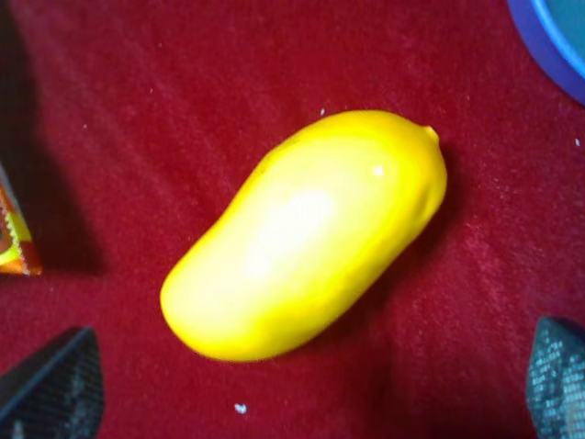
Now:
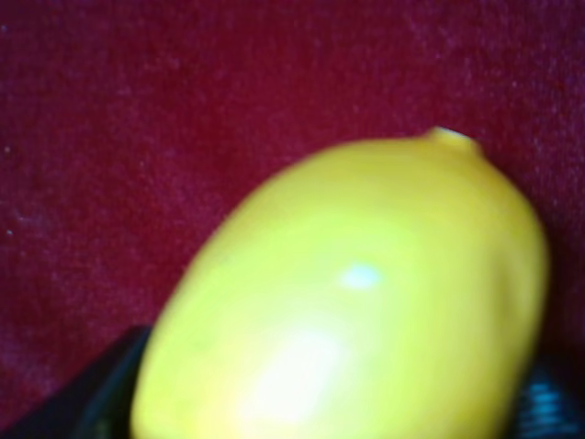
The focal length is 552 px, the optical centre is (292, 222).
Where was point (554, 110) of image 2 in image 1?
[450, 92]
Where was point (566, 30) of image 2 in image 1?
[466, 51]
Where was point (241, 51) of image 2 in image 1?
[297, 22]
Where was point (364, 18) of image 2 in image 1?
[365, 20]
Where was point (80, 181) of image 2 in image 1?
[195, 72]
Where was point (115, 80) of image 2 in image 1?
[226, 21]
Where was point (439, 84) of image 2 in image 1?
[395, 65]
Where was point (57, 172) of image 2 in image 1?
[183, 64]
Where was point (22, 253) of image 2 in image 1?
[155, 104]
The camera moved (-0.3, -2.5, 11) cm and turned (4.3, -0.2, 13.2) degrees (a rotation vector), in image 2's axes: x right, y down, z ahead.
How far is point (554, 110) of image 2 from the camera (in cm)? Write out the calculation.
Match in image 1: (450, 92)
Lens distortion: small
Corrected for the turn = (450, 92) rotated by (-4.3, 0.2, -13.2) degrees = (421, 102)
Shift in x = 421 - 554 = -133 px
Pixels from centre = 421 - 292 = 129 px
Depth = (focal length × move right - pixels from centre × move ahead) / shift = (552 × (-0.3) - 129 × 11) / (-133) = (-165.6 - 1419) / (-133) = -1584.6 / (-133) = 11.9 cm
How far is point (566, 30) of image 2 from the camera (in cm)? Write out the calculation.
Match in image 1: (466, 51)
Lens distortion: small
Corrected for the turn = (466, 51) rotated by (-4.3, 0.2, -13.2) degrees = (426, 61)
Shift in x = 426 - 566 = -140 px
Pixels from centre = 426 - 292 = 134 px
Depth = (focal length × move right - pixels from centre × move ahead) / shift = (552 × (-0.3) - 134 × 11) / (-140) = (-165.6 - 1474) / (-140) = -1639.6 / (-140) = 11.7 cm
